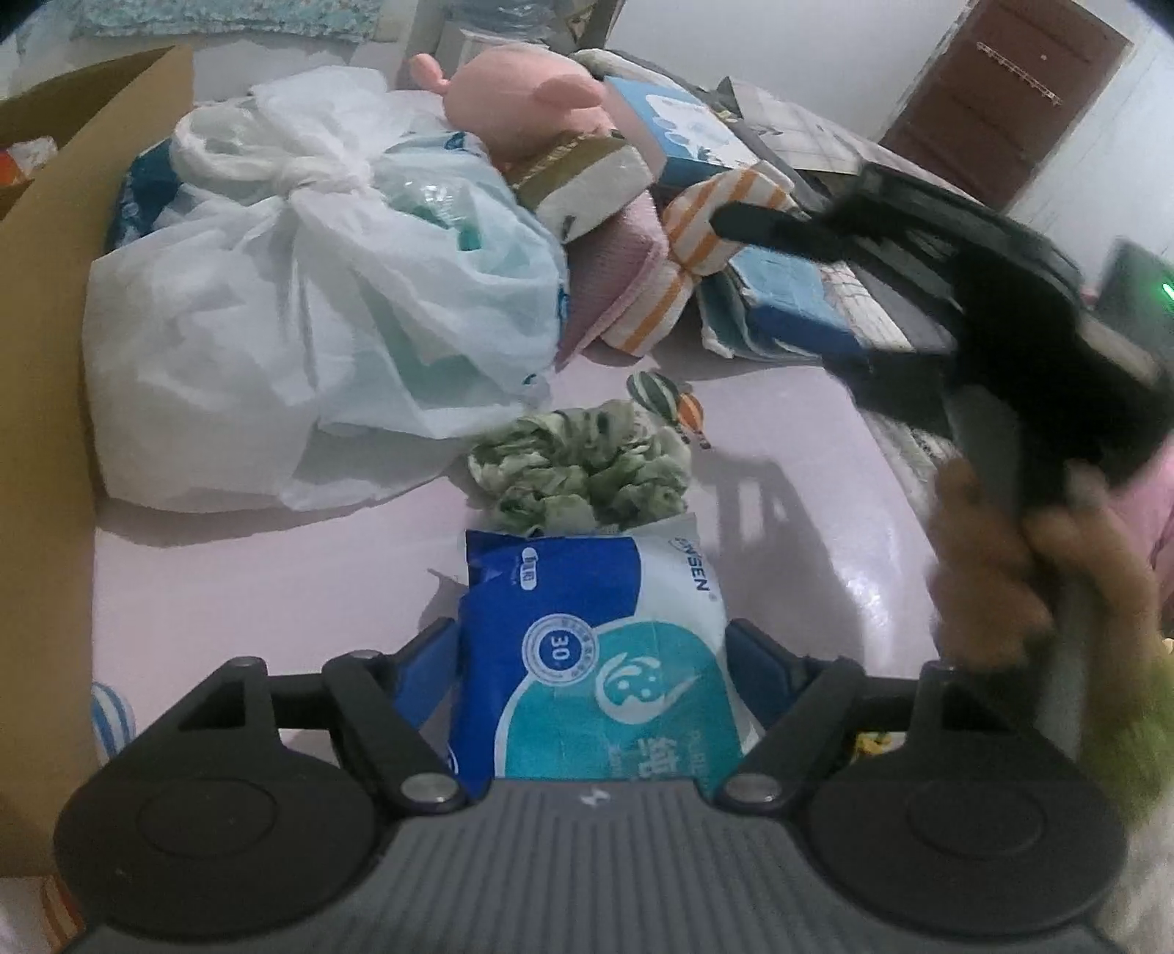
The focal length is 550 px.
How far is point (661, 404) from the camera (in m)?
0.279
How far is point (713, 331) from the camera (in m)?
0.293
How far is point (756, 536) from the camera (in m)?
0.247
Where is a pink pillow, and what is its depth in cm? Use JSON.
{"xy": [613, 260], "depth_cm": 23.9}
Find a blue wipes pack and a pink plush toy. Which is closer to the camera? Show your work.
Blue wipes pack: at (593, 643), depth ≈ 12.2 cm
Pink plush toy: at (519, 94), depth ≈ 23.4 cm
Depths: 12.2 < 23.4
Closer: blue wipes pack
